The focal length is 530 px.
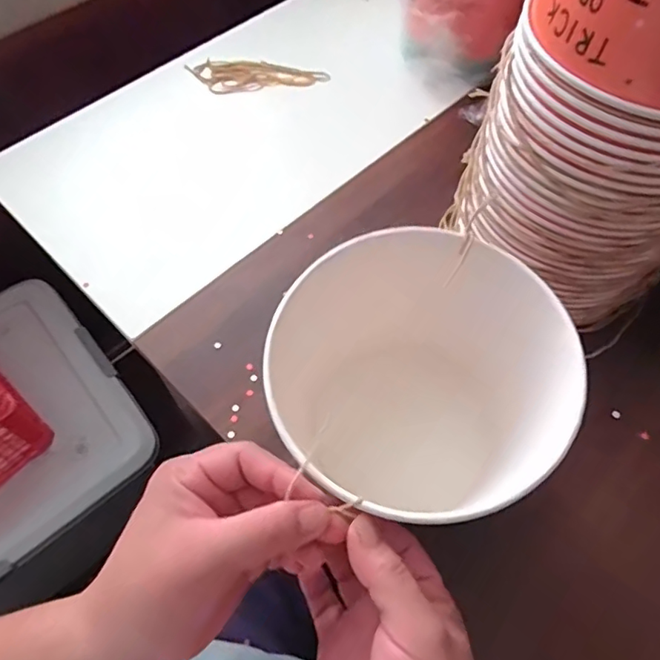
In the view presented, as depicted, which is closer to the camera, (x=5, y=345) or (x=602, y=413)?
(x=602, y=413)

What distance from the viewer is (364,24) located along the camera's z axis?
0.76m

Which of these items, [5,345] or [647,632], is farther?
[5,345]

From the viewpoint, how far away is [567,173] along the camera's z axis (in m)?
0.33

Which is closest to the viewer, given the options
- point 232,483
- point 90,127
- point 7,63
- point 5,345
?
point 232,483

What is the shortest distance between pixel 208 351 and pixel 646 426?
35.1cm

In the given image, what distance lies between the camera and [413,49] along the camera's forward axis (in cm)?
61.5

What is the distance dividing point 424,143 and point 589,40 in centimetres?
29.2

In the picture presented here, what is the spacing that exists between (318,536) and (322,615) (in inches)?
3.22

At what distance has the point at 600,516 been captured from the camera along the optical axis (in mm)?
373

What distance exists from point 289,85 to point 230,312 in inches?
13.22

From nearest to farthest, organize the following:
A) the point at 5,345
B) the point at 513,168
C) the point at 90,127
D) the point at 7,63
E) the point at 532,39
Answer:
the point at 532,39 → the point at 513,168 → the point at 90,127 → the point at 7,63 → the point at 5,345

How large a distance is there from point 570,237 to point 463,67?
32.5 centimetres

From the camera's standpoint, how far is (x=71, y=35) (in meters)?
0.79

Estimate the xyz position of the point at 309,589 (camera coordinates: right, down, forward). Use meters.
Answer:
(-0.012, 0.147, 0.302)

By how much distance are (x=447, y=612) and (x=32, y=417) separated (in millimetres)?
772

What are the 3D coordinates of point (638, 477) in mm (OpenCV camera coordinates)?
(226, 108, 390)

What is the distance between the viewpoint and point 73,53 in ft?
2.66

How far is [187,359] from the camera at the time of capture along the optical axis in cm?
43.7

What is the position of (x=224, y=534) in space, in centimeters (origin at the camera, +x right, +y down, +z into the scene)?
(-4.5, 8.8, 22.8)

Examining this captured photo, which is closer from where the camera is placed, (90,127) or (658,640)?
(658,640)

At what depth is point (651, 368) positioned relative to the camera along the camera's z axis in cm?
43.4

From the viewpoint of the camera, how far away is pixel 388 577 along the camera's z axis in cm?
23.1
